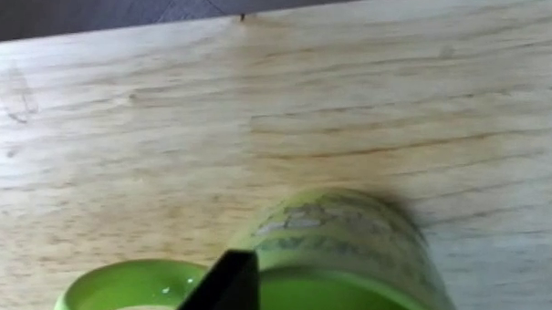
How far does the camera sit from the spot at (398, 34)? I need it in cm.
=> About 23.0 centimetres from the camera.
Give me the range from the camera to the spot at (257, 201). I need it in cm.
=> It's 24.5 centimetres away.
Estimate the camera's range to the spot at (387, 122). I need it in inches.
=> It's about 9.3 inches away.
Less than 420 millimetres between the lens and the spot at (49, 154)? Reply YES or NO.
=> YES
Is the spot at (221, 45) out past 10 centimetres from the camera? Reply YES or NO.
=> YES
